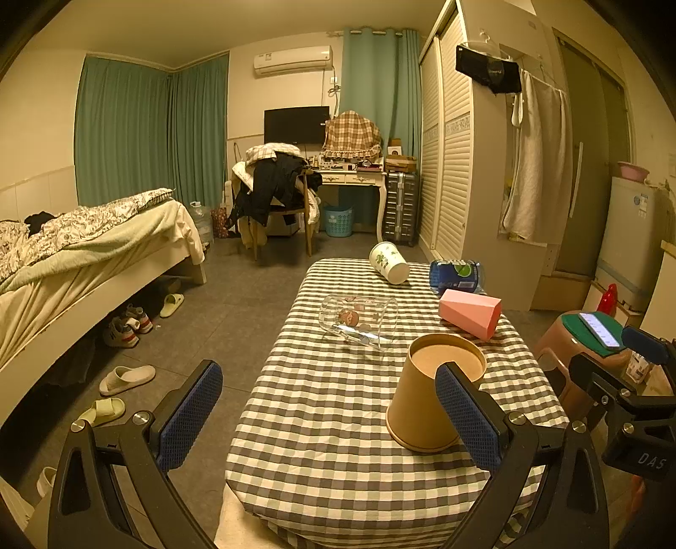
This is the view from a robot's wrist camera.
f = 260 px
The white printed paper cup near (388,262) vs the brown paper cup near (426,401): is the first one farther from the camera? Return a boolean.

true

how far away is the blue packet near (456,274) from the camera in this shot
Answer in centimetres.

46.7 centimeters

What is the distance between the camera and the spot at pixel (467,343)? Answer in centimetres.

21.9 centimeters

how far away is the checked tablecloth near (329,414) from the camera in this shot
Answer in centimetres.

25.0 centimeters

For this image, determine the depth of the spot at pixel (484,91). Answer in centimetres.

85.8 centimeters

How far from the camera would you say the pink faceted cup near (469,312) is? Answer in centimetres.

35.0 centimeters

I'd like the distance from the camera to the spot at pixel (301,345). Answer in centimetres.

35.6 centimeters

